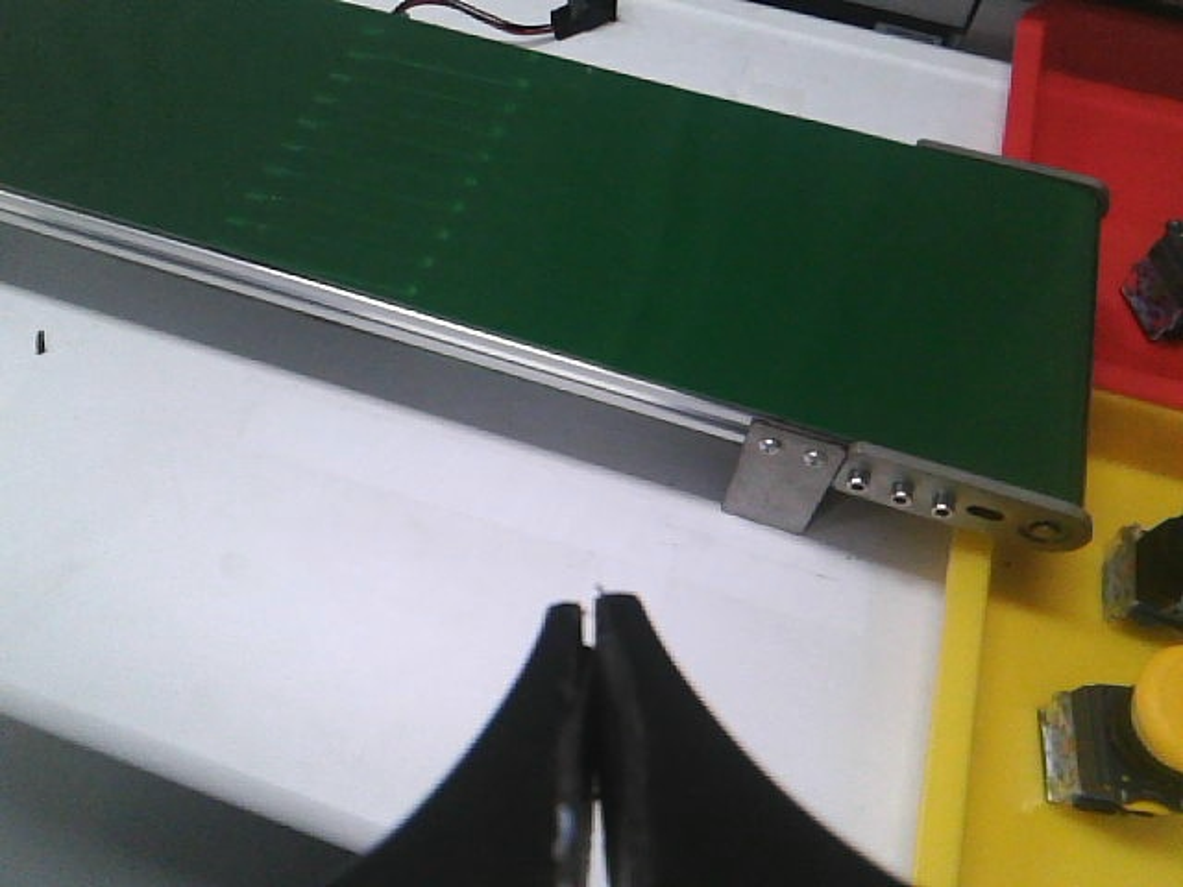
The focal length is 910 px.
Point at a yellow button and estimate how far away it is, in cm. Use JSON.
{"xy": [1159, 684], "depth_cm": 26.0}
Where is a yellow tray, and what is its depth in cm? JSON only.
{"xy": [1028, 636], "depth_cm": 34.5}
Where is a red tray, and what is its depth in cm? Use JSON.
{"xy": [1095, 109], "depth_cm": 49.6}
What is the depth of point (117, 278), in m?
0.42
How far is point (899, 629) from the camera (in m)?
0.35
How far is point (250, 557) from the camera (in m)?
0.35
